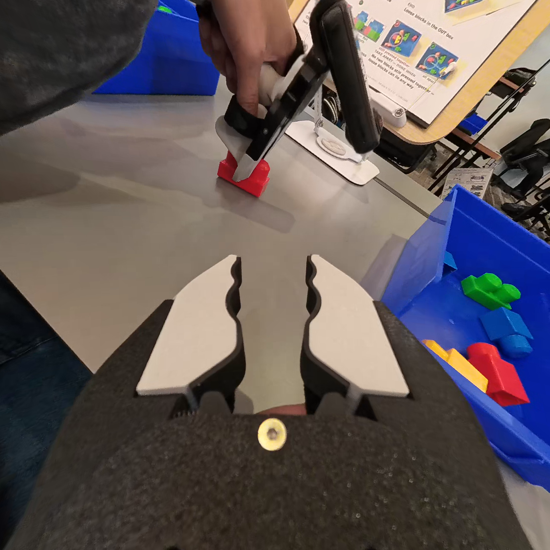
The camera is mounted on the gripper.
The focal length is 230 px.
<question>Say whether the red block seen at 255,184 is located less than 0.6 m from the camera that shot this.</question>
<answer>yep</answer>
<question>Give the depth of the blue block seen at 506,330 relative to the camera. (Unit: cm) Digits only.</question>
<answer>29.5</answer>
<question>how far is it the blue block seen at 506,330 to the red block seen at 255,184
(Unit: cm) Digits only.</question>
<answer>37.3</answer>
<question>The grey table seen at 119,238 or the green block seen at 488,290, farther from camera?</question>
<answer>green block</answer>
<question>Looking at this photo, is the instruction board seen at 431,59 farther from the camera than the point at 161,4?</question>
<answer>nope</answer>
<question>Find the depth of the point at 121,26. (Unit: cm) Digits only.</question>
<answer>14.7</answer>
